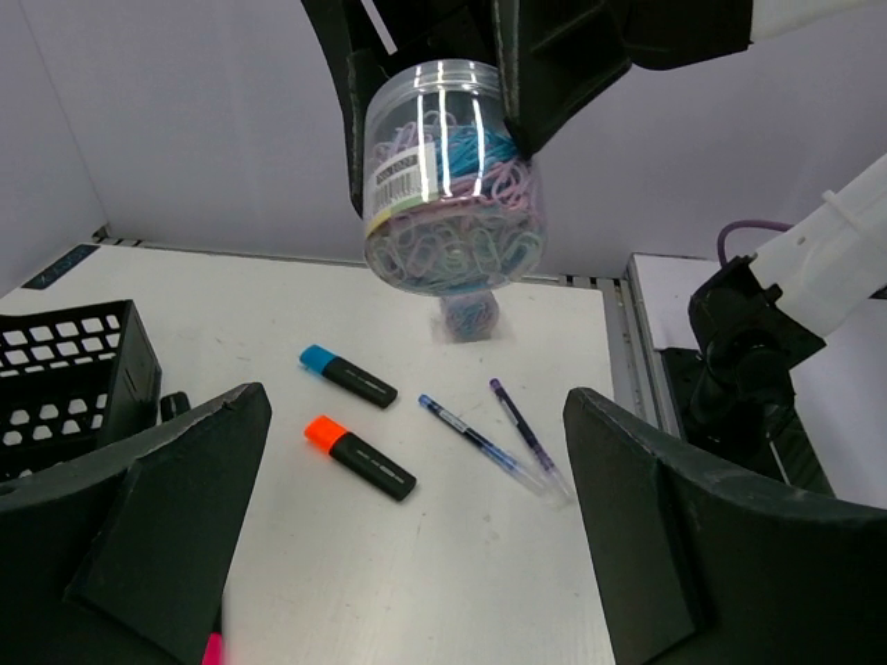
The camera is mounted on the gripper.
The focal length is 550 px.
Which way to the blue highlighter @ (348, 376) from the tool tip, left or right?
left

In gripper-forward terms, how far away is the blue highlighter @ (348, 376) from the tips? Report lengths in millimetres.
215 mm

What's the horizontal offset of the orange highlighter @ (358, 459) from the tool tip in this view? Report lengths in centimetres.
5.6 cm to the left

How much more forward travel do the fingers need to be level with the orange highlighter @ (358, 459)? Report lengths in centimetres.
11.9 cm

